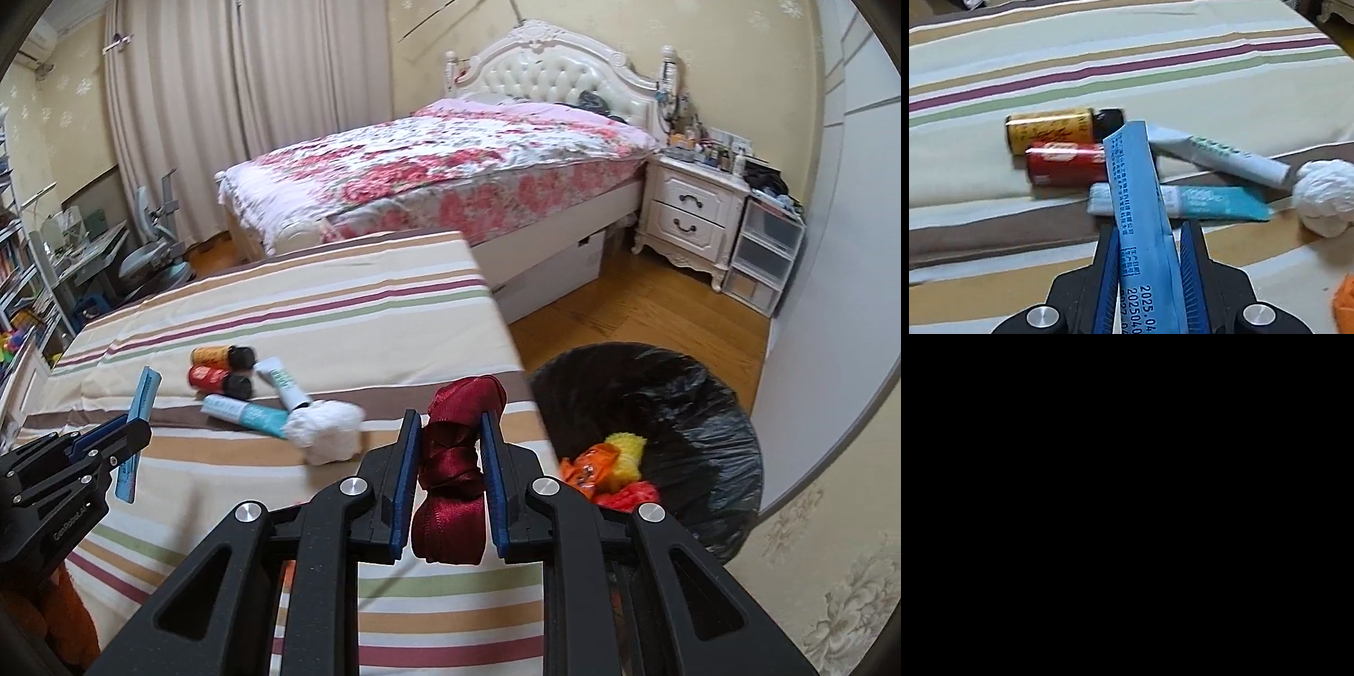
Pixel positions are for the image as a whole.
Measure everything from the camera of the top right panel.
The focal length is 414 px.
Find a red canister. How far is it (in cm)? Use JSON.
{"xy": [1067, 161], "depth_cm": 21.4}
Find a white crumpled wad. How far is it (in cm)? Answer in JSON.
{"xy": [1329, 198], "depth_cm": 18.4}
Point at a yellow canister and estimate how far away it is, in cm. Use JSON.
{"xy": [1050, 131], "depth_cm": 23.3}
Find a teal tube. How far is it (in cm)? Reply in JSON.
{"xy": [1212, 202], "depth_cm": 21.2}
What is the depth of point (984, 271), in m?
0.18
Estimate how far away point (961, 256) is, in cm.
18.5
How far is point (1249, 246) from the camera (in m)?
0.20
